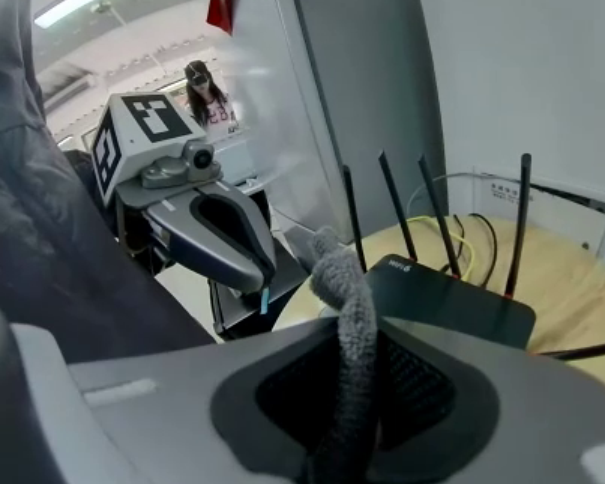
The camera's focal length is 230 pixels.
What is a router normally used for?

Providing a Wi-Fi network

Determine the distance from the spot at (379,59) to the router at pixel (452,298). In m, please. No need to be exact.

~0.58 metres.

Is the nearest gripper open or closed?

It is closed around a grey fuzzy cloth.

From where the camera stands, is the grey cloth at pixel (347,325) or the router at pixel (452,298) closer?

The grey cloth.

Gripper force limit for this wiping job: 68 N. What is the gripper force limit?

68 N

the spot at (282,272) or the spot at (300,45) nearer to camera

The spot at (300,45).

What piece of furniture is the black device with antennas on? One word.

Table

